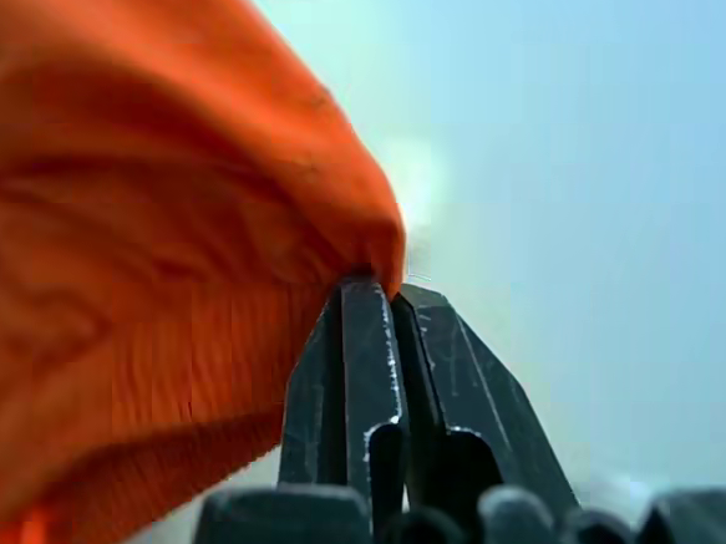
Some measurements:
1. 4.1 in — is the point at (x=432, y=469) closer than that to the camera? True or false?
true
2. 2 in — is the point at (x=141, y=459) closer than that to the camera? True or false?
false
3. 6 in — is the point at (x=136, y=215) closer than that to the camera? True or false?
true
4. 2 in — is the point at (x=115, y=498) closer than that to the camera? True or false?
false
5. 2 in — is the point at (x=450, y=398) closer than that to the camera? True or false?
false
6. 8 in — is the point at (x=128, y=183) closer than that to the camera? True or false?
true
